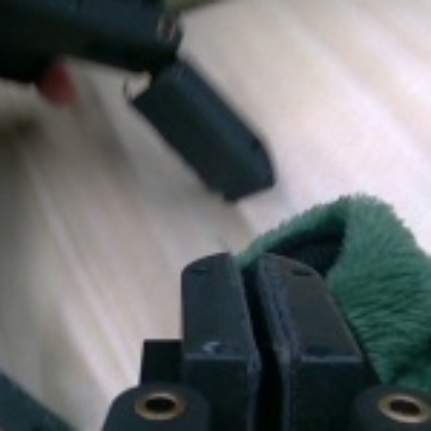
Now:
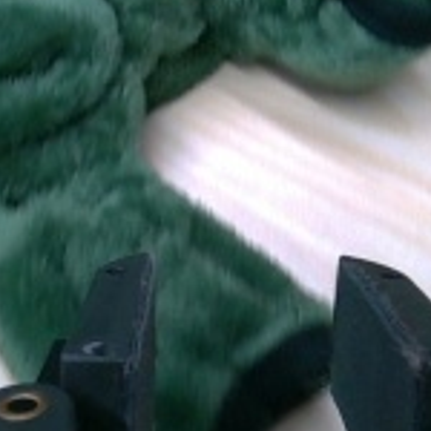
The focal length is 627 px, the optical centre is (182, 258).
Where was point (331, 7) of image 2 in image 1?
out of view
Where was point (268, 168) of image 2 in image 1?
out of view
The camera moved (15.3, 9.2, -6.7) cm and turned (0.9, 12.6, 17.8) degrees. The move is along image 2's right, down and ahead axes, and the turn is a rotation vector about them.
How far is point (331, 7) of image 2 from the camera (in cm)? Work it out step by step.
In image 1: out of view, so can't triangulate
Estimated depth ≈ 16.5 cm
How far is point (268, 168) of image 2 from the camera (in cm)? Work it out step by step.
In image 1: out of view, so can't triangulate
Estimated depth ≈ 17.8 cm
